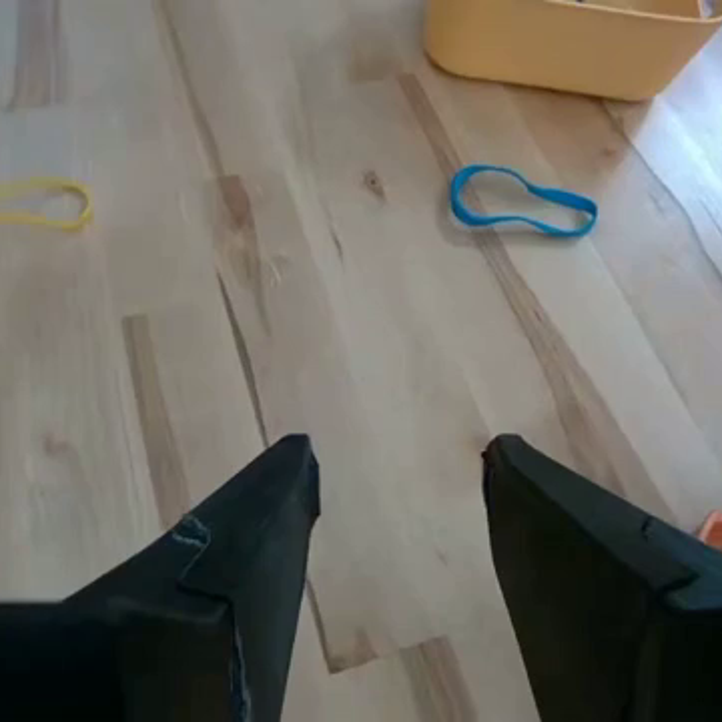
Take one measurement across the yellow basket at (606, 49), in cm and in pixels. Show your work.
True size: about 13.4 cm
Edges: (426, 50), (698, 50)
Size in pixels = 698 - 426 = 272 px
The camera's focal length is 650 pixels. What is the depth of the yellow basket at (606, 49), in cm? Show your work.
Depth = focal length * true size / size in pixels = 650 * 13.4 / 272 = 32.0 cm
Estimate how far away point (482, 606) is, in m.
0.233
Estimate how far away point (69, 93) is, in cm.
32.4
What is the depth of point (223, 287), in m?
0.282
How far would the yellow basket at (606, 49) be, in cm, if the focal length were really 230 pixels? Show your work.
Depth = focal length * true size / size in pixels = 230 * 13.4 / 272 = 11.3 cm
